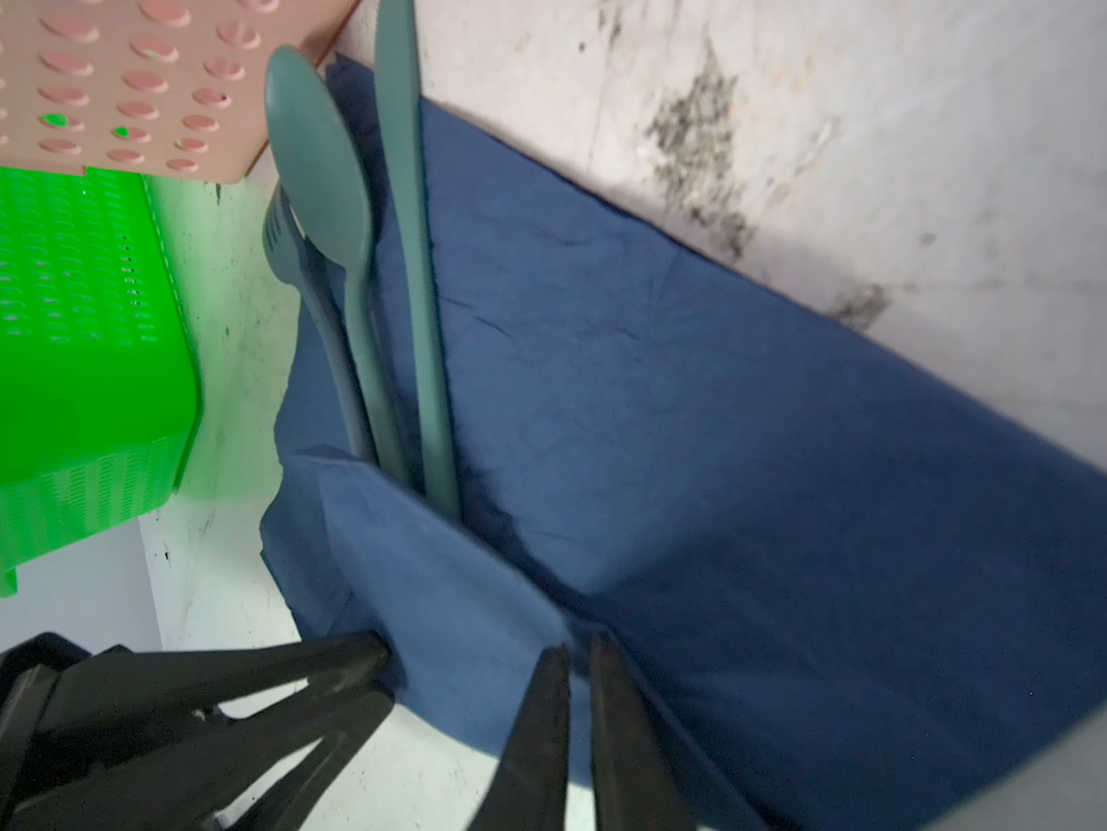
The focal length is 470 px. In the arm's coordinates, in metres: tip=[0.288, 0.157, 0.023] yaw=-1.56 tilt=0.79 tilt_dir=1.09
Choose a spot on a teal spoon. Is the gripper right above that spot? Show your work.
Teal spoon: pixel (323, 183)
Spot straight below the gripper: (572, 667)
Gap right in the image ≈ -0.081 m
Gap up in the image ≈ 0.102 m
Image right, in the arm's axes = (cos(yaw), sin(yaw)) = (cos(-1.56), sin(-1.56)) = (0.011, -1.000)
Image up, in the arm's axes = (-sin(yaw), cos(yaw)) = (1.000, 0.011)
Move = gap right × image right + gap up × image up = -0.081 × (0.011, -1.000) + 0.102 × (1.000, 0.011) = (0.101, 0.082) m
Goal = tip + move = (0.288, 0.157) + (0.101, 0.082) = (0.389, 0.239) m
Distance to move = √(0.101² + 0.082²) = 0.130 m
Lined up (within 0.02 m)? 0.130 ≥ 0.02, so no
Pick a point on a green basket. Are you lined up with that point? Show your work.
Green basket: pixel (60, 388)
Spot straight below the gripper: (572, 667)
Gap right in the image ≈ -0.281 m
Gap up in the image ≈ 0.041 m
Image right, in the arm's axes = (cos(yaw), sin(yaw)) = (cos(-1.56), sin(-1.56)) = (0.011, -1.000)
Image up, in the arm's axes = (-sin(yaw), cos(yaw)) = (1.000, 0.011)
Move = gap right × image right + gap up × image up = -0.281 × (0.011, -1.000) + 0.041 × (1.000, 0.011) = (0.038, 0.281) m
Goal = tip + move = (0.288, 0.157) + (0.038, 0.281) = (0.326, 0.438) m
Distance to move = √(0.038² + 0.281²) = 0.284 m
Lined up (within 0.02 m)? 0.284 ≥ 0.02, so no
